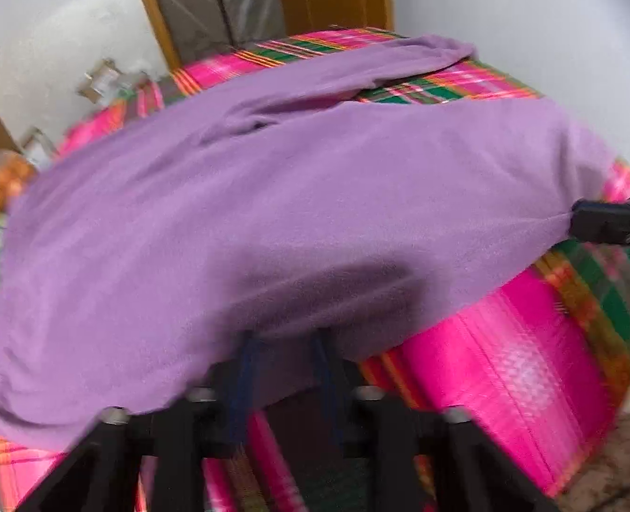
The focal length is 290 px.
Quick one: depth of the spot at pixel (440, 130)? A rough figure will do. Around 8 in
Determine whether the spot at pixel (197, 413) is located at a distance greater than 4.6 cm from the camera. Yes
